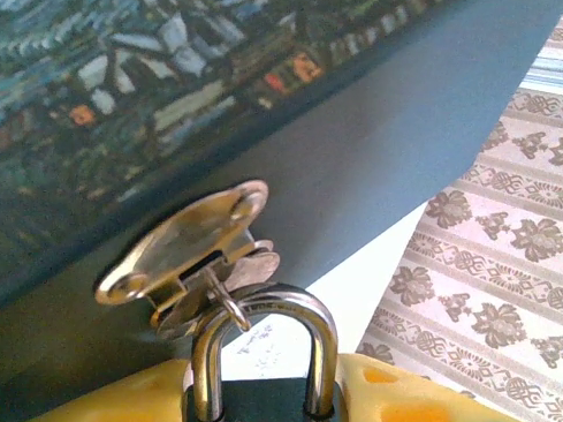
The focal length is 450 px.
| depth margin the point at column 419, row 292 over the brass hasp located at column 183, row 243 (cm) | 68.2 |
| depth margin the point at column 461, row 361 over the small silvery padlock located at column 256, row 416 (cm) | 61.0 |
| depth margin the point at column 448, row 332 over the point at column 93, row 318 (cm) | 64.3 |
| depth margin the point at column 502, row 149 over the point at column 42, row 387 (cm) | 68.7 |
| viewer distance to the dark blue box located at column 55, row 90 (cm) | 5.7 |
| measured depth of the point at column 253, row 209 (cm) | 6.7 |
| straight-line distance the small silvery padlock located at column 256, row 416 to the dark blue box located at column 55, row 90 (cm) | 5.9 |
